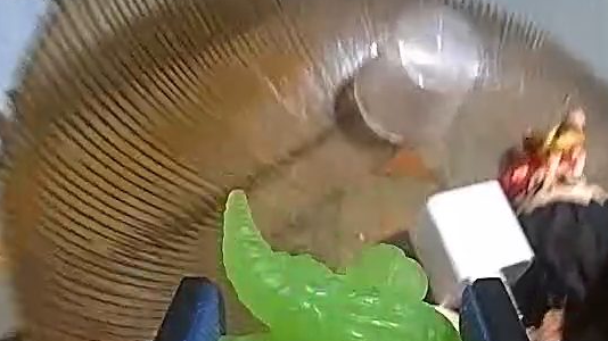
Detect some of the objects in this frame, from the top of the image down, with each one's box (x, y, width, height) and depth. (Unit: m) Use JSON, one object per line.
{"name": "clear plastic cup", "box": [353, 5, 132, 142], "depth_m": 0.231}
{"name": "white cube", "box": [412, 180, 122, 127], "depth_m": 0.202}

